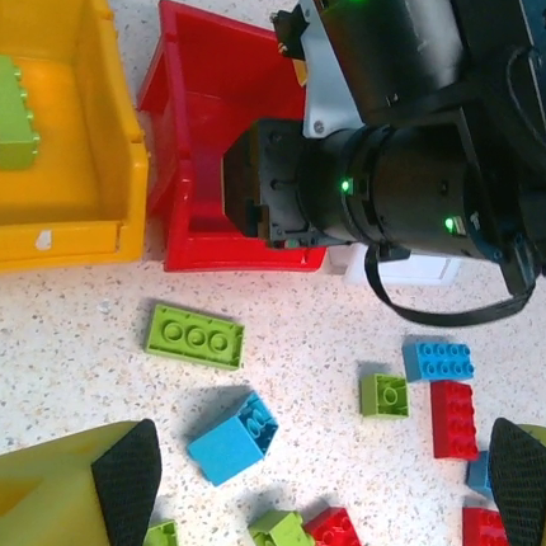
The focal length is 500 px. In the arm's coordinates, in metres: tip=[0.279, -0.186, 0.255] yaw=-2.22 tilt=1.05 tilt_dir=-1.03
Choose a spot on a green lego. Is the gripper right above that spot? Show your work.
Green lego: at (4, 109)
Going straight down, the gripper lands at: (93, 486)
Error right in the picture ~ -0.098 m
Error up in the picture ~ 0.203 m
Picture right, in the arm's axes = (cos(yaw), sin(yaw)) = (cos(-2.22), sin(-2.22)) = (-0.605, -0.797)
Picture up, in the arm's axes = (-sin(yaw), cos(yaw)) = (0.797, -0.605)
Move = error right * picture right + error up * picture up = -0.098 * (-0.605, -0.797) + 0.203 * (0.797, -0.605) = (0.221, -0.045) m
New position = tip + move = (0.279, -0.186) + (0.221, -0.045) = (0.500, -0.231) m
Distance to move = sqrt(0.221**2 + (-0.045)**2) = 0.226 m
Lined up (within 0.02 m)? 0.226 >= 0.02, so no
